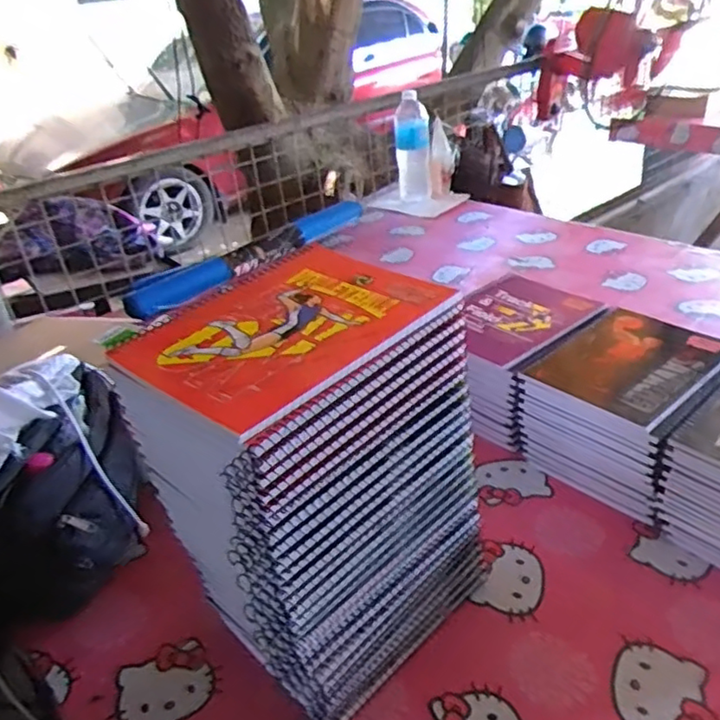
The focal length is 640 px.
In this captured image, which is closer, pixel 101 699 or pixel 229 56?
pixel 101 699

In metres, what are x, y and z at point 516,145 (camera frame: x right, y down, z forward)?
(0.435, -0.597, 1.779)

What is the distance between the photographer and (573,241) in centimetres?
128.8

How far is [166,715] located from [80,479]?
0.719 feet

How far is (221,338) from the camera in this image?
424 millimetres

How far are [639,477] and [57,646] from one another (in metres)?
0.57

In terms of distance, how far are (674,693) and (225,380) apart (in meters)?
0.43

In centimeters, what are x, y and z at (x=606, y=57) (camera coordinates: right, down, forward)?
(63.0, -77.4, 163.4)

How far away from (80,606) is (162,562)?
8.3 centimetres

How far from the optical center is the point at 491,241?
4.380 ft

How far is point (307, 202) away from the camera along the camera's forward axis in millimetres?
1473

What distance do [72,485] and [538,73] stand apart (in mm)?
1779

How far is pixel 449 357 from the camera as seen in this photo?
0.46 metres

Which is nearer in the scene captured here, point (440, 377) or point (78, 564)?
point (440, 377)

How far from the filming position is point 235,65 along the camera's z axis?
263.3 centimetres

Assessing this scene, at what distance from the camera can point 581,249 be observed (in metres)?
1.25

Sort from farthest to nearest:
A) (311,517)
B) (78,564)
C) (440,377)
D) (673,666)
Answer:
(78,564) > (673,666) > (440,377) > (311,517)

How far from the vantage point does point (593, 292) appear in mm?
1082

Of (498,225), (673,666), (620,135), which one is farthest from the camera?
(620,135)

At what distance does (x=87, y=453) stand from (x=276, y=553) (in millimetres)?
311

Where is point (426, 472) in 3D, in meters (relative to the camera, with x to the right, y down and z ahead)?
(0.049, 0.083, 0.474)

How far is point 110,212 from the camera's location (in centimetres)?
141.5
